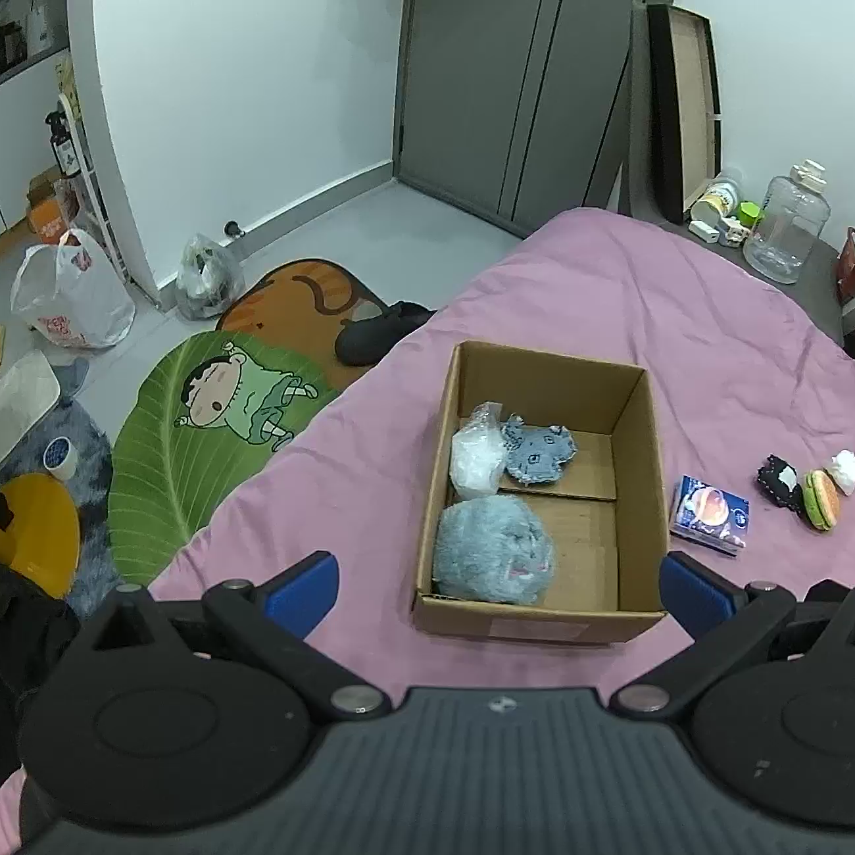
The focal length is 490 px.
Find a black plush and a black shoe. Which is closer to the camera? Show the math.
Black plush: pixel (779, 481), depth ≈ 43.6 cm
Black shoe: pixel (381, 328), depth ≈ 103.4 cm
Depths: 43.6 < 103.4
Closer: black plush
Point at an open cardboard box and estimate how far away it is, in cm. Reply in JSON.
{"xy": [638, 500], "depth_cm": 35.9}
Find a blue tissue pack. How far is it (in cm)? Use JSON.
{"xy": [710, 517], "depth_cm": 39.7}
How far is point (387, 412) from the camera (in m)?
0.43
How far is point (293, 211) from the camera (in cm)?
125.2
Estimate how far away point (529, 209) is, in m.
1.36
